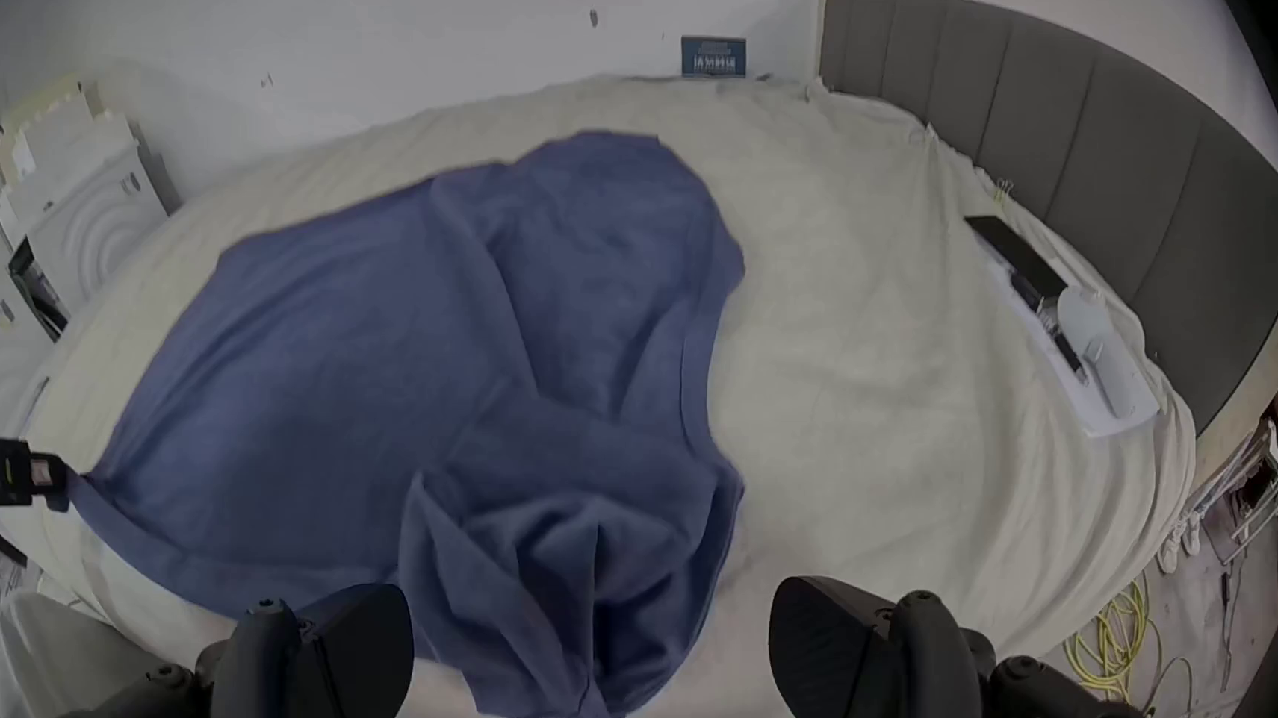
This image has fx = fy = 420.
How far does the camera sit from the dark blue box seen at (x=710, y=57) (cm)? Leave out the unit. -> 87.8
